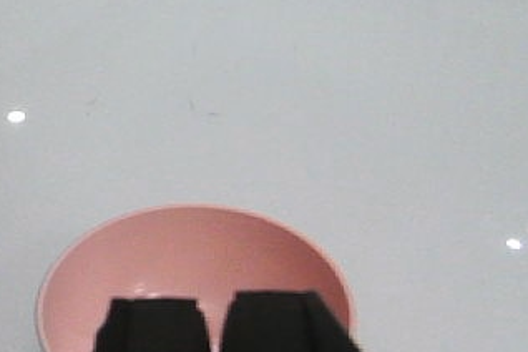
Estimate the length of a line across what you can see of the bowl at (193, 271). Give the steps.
Physical size ≈ 13.6 cm
Edges: (37, 314), (322, 252)
Size in pixels = √((322 − 37)² + (314 − 252)²) = 292 px
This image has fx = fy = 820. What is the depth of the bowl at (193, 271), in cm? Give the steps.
Depth = focal length × physical size ÷ size in pixels = 820 × 13.6 ÷ 292 = 38.2 cm
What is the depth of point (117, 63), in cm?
65.9
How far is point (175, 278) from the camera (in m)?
0.407
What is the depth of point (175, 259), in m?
0.407
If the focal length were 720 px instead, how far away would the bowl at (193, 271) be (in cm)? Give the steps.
Depth = focal length × physical size ÷ size in pixels = 720 × 13.6 ÷ 292 = 33.5 cm
